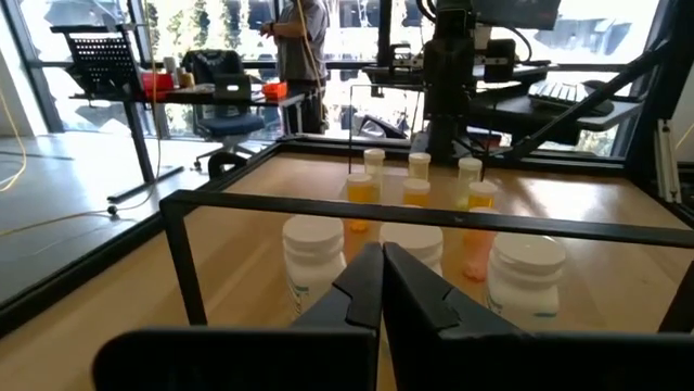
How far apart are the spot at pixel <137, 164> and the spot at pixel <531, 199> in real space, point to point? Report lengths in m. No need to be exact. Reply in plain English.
Going straight from the spot at pixel <137, 164> to the spot at pixel <531, 199> covers 3.4 metres.
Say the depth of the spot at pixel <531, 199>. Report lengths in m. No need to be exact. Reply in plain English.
From the look of it, the spot at pixel <531, 199> is 0.6 metres from the camera.
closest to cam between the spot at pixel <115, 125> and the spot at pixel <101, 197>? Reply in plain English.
Of the spot at pixel <115, 125> and the spot at pixel <101, 197>, the camera is closer to the spot at pixel <101, 197>.
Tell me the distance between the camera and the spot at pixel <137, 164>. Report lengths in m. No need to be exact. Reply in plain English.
The spot at pixel <137, 164> lies at roughly 3.2 metres from the camera.
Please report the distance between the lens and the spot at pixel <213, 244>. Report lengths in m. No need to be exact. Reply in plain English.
The z-distance from the camera to the spot at pixel <213, 244> is 0.5 metres.
